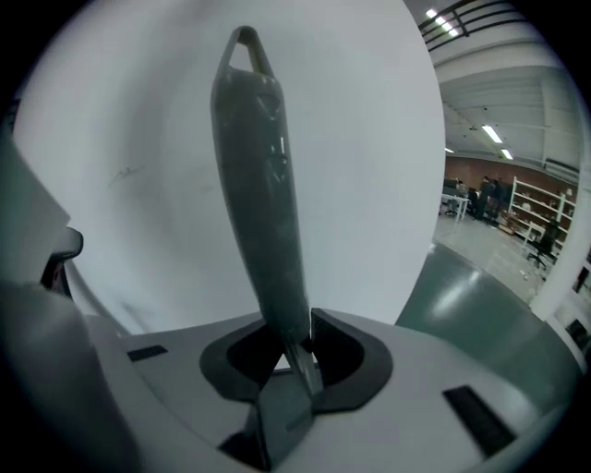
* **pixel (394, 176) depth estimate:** 28 cm.
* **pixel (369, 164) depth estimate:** 26 cm.
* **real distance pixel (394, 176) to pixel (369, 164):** 8 cm.
